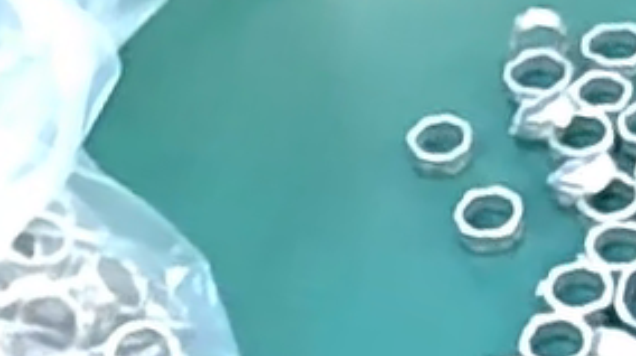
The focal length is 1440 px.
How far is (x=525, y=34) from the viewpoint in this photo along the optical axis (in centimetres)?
48.2

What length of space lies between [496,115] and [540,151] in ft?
0.080

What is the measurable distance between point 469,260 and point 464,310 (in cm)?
1.8

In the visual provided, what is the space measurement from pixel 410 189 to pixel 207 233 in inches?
2.57

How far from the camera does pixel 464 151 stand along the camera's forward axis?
46.2cm

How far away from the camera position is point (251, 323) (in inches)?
16.64

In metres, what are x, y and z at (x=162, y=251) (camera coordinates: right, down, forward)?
(-0.044, 0.021, 0.417)

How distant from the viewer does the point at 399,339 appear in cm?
41.6

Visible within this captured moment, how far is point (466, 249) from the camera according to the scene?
0.435 meters

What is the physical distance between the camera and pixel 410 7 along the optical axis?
0.530m

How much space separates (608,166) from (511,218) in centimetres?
3.4

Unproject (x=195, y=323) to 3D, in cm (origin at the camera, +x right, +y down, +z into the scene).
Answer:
(-3.3, 4.0, 40.8)

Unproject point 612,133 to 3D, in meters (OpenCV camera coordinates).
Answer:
(0.093, -0.014, 0.451)

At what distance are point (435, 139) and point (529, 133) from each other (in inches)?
1.22

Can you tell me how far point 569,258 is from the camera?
0.421 m

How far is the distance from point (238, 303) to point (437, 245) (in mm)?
62

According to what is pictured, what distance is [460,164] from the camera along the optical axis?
1.511 ft

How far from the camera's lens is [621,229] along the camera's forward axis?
1.379 feet
